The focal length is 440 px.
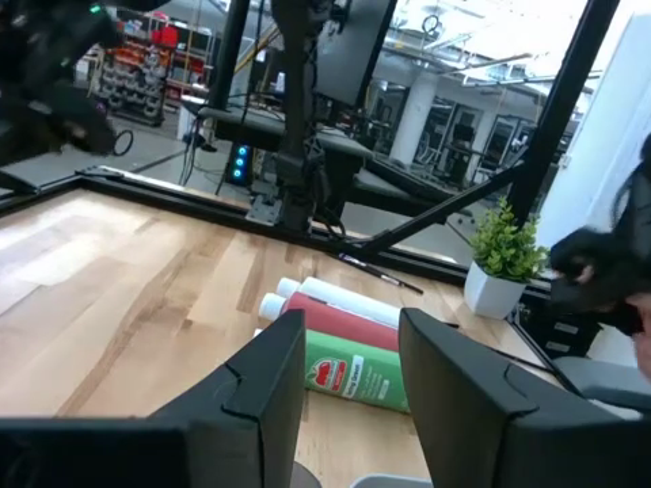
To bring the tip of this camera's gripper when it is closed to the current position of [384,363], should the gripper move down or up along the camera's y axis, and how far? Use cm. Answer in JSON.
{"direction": "down", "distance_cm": 8.2}

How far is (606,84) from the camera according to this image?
3.34 meters

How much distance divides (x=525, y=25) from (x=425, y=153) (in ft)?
4.97

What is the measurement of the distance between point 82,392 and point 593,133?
398.2 centimetres

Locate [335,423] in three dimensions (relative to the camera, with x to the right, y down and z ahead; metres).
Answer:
(0.008, 0.147, 0.358)

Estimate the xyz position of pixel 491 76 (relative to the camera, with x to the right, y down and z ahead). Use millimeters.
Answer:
(1650, -1668, 4401)

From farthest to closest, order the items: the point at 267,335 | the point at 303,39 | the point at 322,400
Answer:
the point at 303,39, the point at 322,400, the point at 267,335

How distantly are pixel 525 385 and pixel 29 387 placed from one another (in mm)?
345

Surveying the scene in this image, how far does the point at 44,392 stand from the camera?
30.2cm

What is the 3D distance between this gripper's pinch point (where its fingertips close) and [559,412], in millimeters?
56

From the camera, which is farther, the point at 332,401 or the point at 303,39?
the point at 303,39

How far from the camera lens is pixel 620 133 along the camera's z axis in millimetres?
3409

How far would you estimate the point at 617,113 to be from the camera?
3376mm

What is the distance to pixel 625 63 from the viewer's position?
328.3 cm

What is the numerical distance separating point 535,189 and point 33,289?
27.59 inches

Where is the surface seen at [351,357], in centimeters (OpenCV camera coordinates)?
(2.2, 9.6, 37.1)

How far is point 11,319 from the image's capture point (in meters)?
0.36

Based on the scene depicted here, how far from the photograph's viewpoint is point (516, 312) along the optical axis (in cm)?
69.8

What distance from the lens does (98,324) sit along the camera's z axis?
0.39 meters

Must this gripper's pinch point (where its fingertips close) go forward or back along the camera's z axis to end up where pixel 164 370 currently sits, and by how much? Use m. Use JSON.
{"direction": "forward", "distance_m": 0.250}

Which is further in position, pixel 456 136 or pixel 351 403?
pixel 456 136

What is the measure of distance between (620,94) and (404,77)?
1.92 meters

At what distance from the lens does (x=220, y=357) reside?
0.40m

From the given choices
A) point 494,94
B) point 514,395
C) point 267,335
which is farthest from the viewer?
point 494,94

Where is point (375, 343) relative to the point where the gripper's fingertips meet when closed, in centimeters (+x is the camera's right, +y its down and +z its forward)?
(3.6, 6.9, 28.3)

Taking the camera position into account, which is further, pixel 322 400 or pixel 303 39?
pixel 303 39

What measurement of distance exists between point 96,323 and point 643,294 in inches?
18.11
